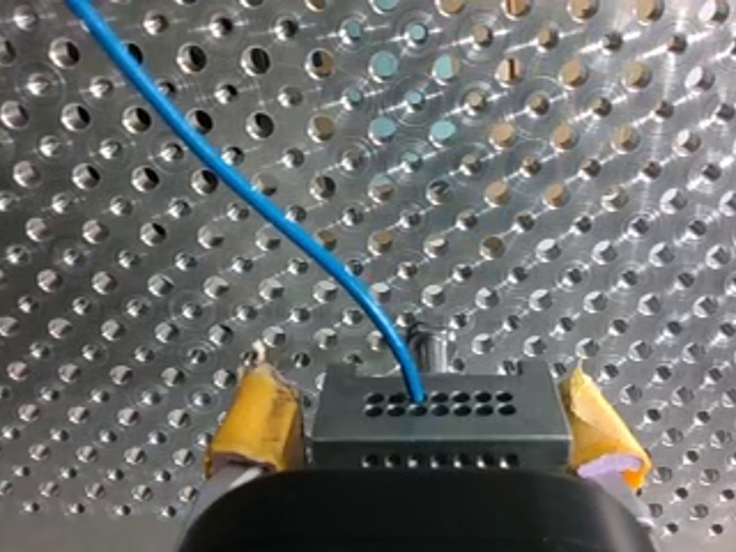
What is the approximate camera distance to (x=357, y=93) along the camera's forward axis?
228 millimetres

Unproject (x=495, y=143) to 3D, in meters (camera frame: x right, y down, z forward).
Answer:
(0.043, -0.044, 0.231)

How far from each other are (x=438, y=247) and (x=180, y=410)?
126mm

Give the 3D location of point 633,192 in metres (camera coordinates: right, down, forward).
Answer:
(0.091, -0.029, 0.235)

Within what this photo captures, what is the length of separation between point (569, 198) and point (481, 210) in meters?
0.03

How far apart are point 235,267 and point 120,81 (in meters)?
0.07

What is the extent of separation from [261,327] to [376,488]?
18.3 cm

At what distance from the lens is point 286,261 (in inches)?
9.99

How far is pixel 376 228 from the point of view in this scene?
0.808ft

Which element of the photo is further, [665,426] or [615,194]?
[665,426]

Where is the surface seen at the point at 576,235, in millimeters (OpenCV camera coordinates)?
(74, -14, 242)

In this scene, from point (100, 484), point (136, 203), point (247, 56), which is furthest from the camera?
point (100, 484)

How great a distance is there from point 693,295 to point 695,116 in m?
0.07

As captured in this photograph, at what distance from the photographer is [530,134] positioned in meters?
0.23

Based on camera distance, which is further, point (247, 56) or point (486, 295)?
point (486, 295)

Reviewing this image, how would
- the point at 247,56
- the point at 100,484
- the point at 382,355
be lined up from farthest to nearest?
the point at 100,484 > the point at 382,355 > the point at 247,56

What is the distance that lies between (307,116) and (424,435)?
142 mm

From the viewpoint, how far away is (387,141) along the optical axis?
0.764ft

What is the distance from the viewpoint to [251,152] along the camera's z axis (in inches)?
9.33

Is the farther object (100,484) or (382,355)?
(100,484)

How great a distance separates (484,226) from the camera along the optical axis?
243 mm

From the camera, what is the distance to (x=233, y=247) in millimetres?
252

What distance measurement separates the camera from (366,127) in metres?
0.23
